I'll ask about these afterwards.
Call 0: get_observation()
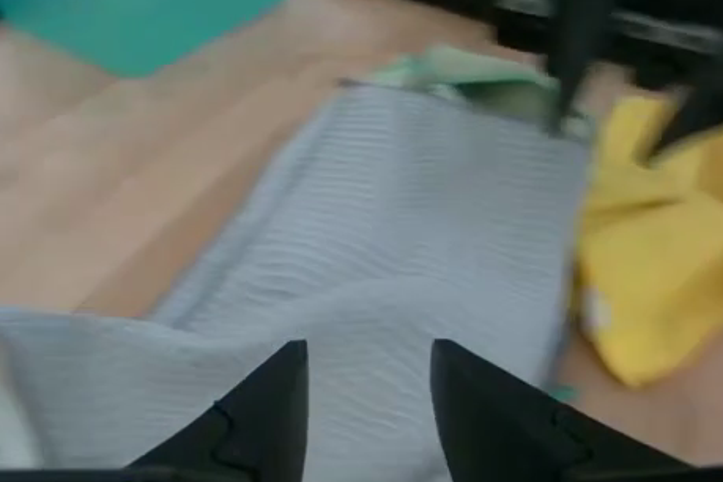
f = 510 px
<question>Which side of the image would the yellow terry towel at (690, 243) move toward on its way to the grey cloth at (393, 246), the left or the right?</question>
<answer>Left.</answer>
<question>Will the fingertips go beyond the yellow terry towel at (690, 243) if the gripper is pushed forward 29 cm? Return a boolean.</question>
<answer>True</answer>
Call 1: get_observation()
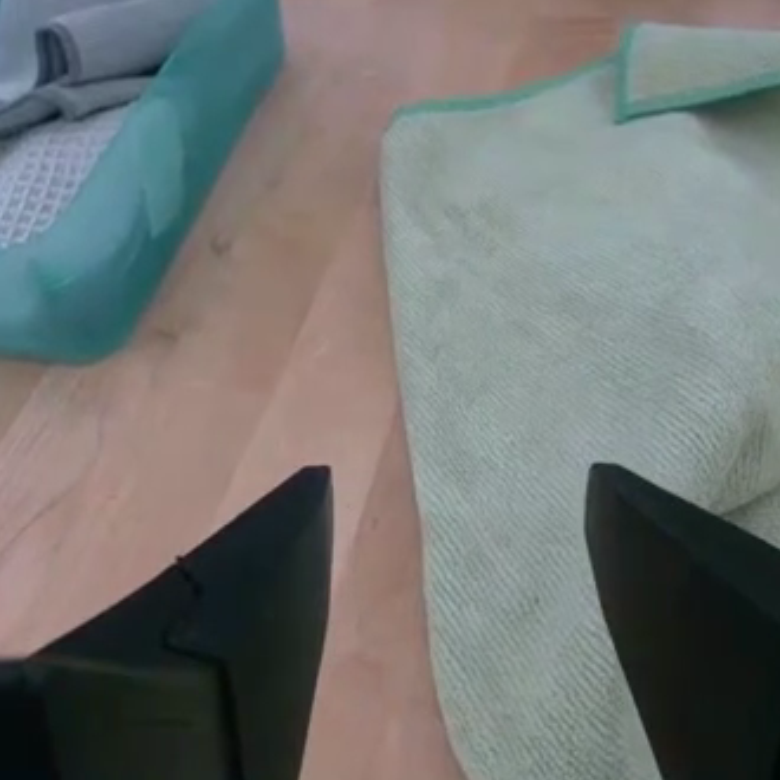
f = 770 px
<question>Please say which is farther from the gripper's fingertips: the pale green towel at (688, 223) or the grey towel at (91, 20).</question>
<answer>The grey towel.</answer>
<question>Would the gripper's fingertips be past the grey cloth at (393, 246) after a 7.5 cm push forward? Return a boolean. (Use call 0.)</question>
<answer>False</answer>
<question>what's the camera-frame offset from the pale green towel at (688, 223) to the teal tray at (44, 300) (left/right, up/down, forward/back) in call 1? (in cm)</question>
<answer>Left by 22.4 cm, down by 2.6 cm, forward by 0.5 cm.</answer>
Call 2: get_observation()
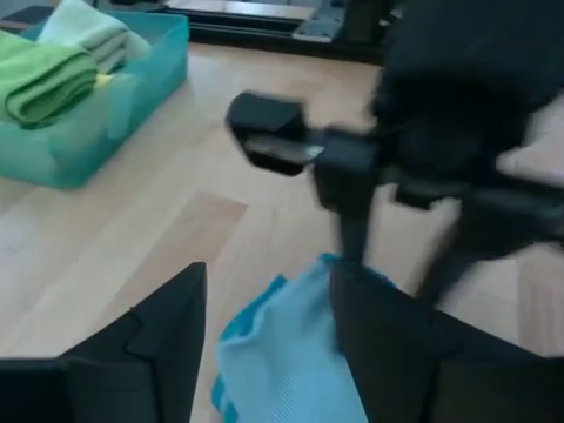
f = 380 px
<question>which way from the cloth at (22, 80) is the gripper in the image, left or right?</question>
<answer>Right.</answer>
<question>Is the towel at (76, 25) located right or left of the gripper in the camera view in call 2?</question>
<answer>Left.</answer>
